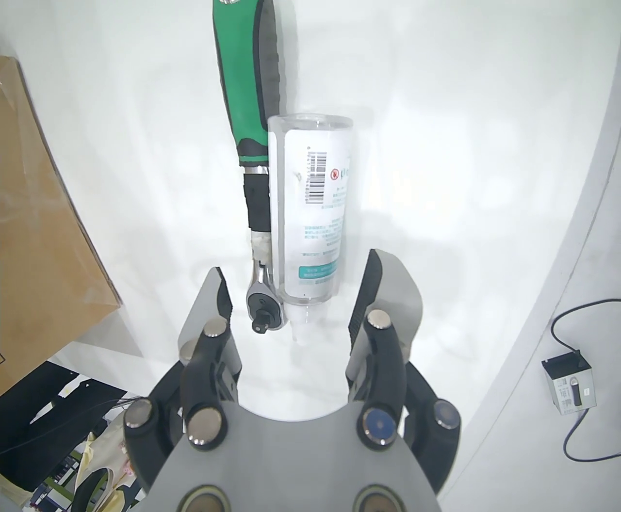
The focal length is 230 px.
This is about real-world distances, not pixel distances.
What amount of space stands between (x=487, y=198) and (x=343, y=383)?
7.55 inches

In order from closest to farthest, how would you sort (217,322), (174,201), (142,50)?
(217,322), (142,50), (174,201)

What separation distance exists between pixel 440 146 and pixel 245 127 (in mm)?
97

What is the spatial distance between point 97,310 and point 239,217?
7.98 inches

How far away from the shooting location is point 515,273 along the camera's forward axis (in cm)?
13.3

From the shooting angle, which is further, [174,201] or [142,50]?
[174,201]

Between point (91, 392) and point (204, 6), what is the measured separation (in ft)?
3.202

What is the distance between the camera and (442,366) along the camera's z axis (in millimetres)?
180

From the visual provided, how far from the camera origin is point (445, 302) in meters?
0.154

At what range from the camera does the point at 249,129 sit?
10.9 cm

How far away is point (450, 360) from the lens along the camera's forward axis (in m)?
0.175

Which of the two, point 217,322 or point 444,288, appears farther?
point 444,288

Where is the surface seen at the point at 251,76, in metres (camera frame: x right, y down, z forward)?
(-0.023, -0.075, 0.094)

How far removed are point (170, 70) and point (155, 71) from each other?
10 millimetres

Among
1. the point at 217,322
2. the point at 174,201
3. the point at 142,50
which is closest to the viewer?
the point at 217,322

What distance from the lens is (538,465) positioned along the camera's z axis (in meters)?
0.991

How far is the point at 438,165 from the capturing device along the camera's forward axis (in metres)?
0.118

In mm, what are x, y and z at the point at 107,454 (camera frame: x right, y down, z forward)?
(-901, 911, 984)

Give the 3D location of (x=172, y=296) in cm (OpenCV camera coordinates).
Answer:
(-12.8, 4.1, 22.4)

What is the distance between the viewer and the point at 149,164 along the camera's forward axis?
162 millimetres

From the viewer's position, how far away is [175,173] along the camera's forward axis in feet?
0.527

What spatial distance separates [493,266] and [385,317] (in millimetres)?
100

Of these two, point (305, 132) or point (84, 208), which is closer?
point (305, 132)
